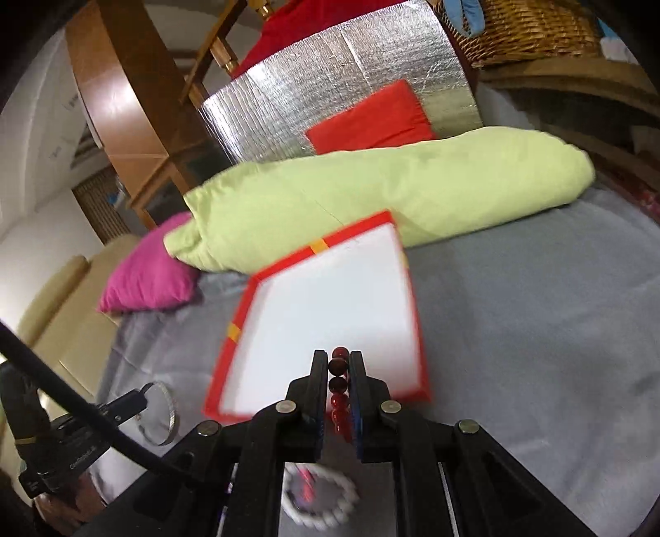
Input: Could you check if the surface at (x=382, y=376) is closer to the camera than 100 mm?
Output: no
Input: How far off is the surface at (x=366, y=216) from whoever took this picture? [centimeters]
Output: around 35.7 cm
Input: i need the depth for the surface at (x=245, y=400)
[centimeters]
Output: around 27.2 cm
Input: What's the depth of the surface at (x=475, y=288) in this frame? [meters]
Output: around 0.247 m
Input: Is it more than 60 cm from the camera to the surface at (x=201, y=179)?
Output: yes
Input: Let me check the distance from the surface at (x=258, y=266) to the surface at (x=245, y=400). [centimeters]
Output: around 25.6 cm
